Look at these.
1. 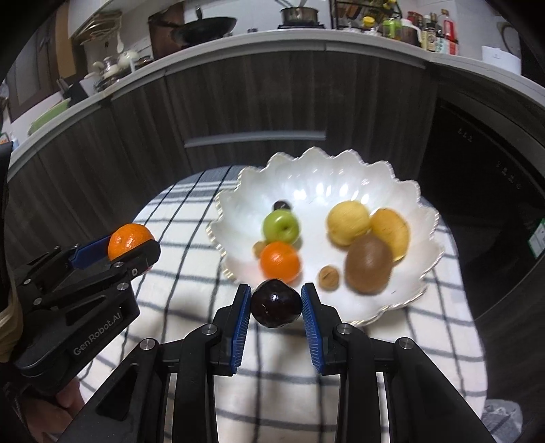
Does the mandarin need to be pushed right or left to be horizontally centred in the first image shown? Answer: Right.
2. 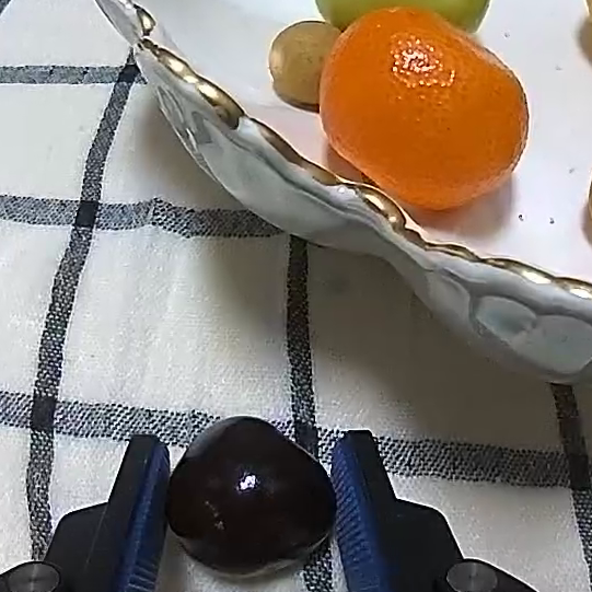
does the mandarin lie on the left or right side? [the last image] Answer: Right.
